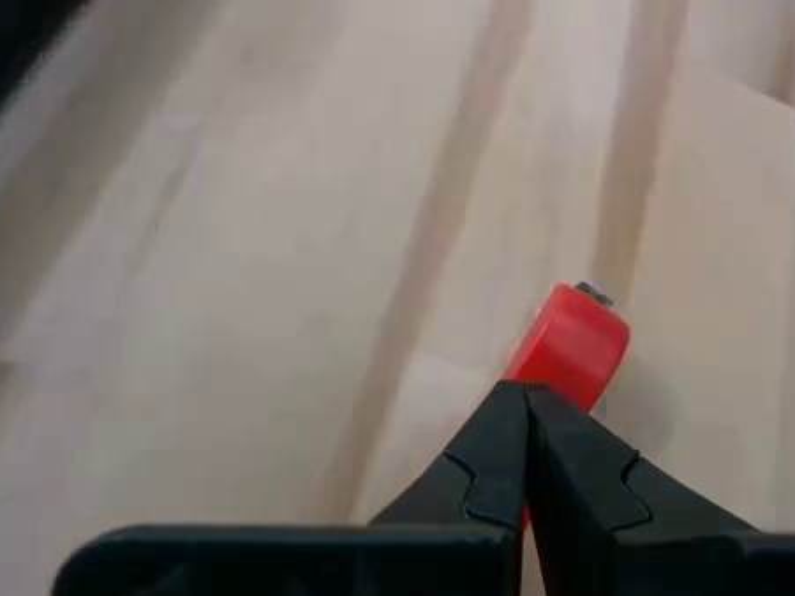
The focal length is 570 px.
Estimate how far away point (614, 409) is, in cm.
11.1
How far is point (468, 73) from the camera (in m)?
0.12
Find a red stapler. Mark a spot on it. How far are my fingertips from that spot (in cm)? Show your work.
Where the fingertips would meet: pixel (522, 419), depth ≈ 11.0 cm
Red stapler: pixel (570, 346), depth ≈ 10.1 cm
Forward = object depth - fingertip depth = 10.1 - 11.0 = -0.9 cm
Right of the fingertips ≈ 0.8 cm
Down from the fingertips ≈ -1.4 cm
Total distance = √(forward² + right² + down²) = √((-0.9)² + 0.8² + (-1.4)²) = 1.8 cm
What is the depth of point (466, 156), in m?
0.12
